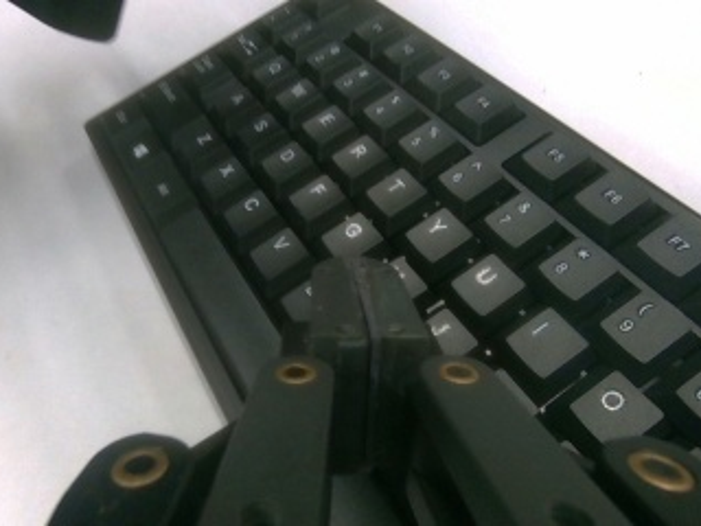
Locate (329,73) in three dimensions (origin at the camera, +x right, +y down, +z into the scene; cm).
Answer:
(-0.8, -6.9, 17.2)

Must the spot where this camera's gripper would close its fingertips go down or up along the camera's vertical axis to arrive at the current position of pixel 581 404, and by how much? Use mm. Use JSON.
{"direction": "down", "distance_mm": 24}

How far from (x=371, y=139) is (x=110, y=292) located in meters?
0.10

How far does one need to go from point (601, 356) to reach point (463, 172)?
0.196 ft

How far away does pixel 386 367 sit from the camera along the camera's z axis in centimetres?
7.6

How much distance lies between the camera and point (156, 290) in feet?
0.52

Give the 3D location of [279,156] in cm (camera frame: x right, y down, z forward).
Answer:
(-2.4, -3.5, 15.5)

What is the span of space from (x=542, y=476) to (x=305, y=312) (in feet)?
0.24

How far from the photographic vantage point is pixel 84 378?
14.5cm

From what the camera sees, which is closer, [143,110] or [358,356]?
[358,356]

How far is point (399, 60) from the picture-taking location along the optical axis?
0.17 m

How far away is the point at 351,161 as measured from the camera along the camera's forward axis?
14.9cm

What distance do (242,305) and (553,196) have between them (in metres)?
0.09

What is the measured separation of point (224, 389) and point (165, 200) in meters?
0.07

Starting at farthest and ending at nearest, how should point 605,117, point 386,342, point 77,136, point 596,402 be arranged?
point 77,136, point 605,117, point 596,402, point 386,342

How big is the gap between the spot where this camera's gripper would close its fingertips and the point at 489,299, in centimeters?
3.6

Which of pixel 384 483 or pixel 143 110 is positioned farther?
pixel 143 110

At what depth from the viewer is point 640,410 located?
10.4 cm

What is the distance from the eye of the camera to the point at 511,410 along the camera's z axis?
0.06m

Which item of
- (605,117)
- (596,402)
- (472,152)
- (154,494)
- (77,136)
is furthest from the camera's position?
(77,136)

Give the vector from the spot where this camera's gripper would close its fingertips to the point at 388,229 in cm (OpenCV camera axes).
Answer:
(1.2, -1.6, 2.4)

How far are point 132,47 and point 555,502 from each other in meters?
0.26

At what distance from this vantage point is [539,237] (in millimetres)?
127

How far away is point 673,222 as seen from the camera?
0.405 feet

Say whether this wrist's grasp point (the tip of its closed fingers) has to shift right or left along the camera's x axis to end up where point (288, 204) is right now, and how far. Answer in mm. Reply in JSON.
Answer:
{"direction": "left", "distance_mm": 18}

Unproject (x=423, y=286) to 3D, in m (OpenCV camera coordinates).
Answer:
(0.019, 0.006, 0.125)

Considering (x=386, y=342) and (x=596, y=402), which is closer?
(x=386, y=342)
